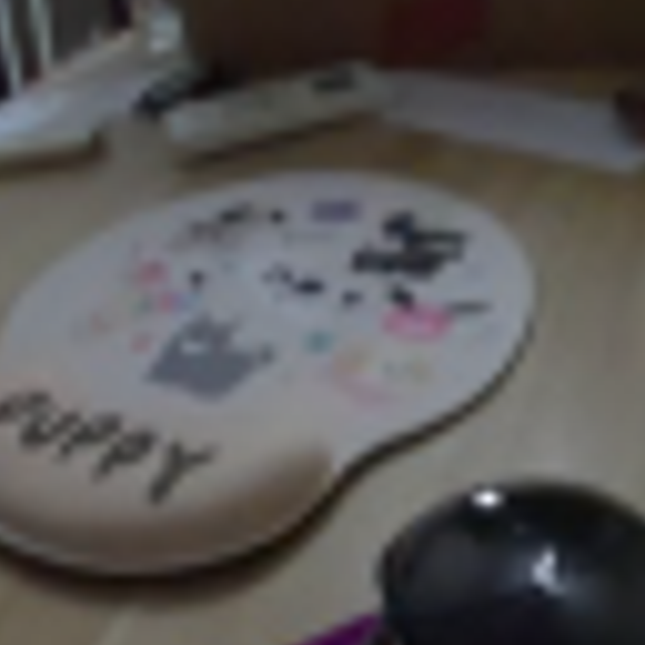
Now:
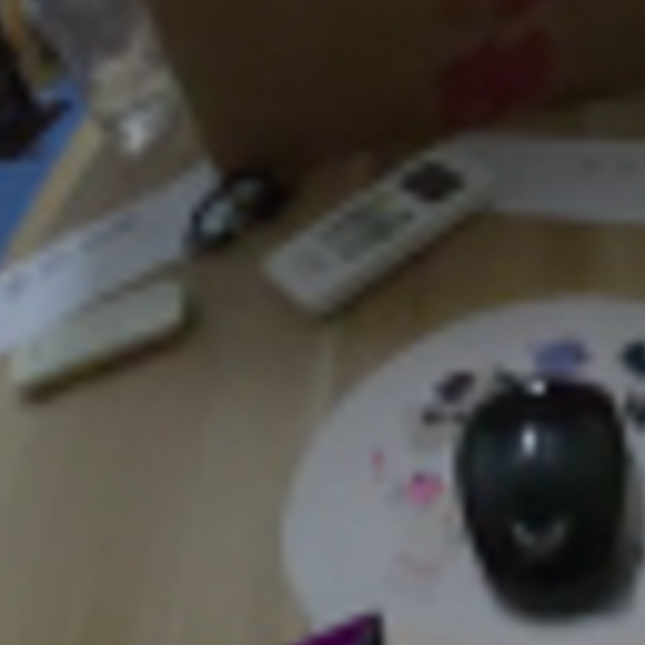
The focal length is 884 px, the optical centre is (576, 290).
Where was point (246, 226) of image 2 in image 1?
[182, 96]
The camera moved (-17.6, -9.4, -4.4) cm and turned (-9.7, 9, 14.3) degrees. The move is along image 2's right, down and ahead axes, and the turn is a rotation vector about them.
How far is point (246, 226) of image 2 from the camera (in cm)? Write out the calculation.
Match in image 1: (182, 96)
Lens distortion: too large to triangulate
Estimated depth ≈ 51.4 cm
